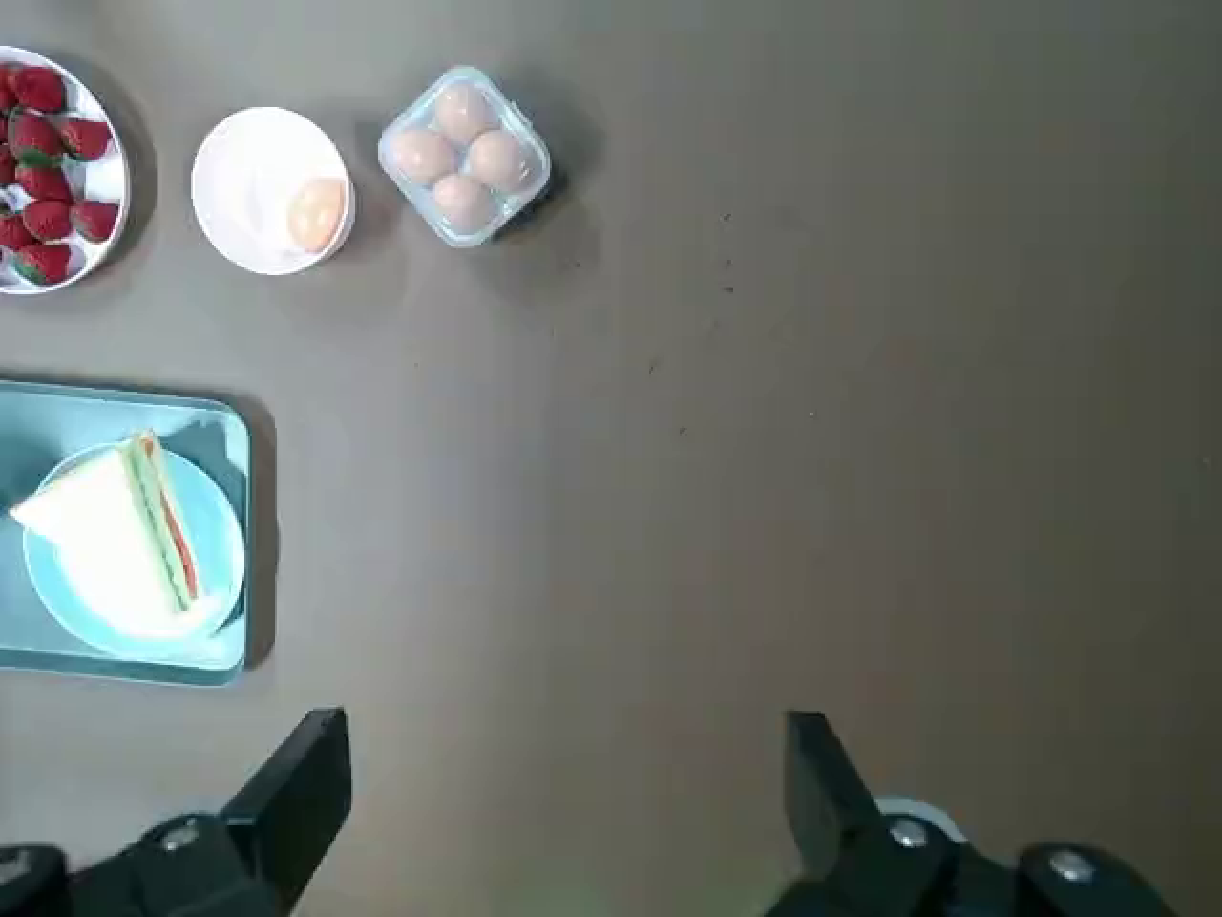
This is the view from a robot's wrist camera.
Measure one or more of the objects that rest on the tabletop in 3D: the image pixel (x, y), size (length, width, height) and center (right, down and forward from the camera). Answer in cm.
- clear plastic egg carton: [463, 155]; [10.1, 9.8, 6.2]; [-10.3, -21.7, 54.8] cm
- white bowl: [245, 174]; [11.7, 11.6, 3.6]; [-25.7, -20.2, 56.9] cm

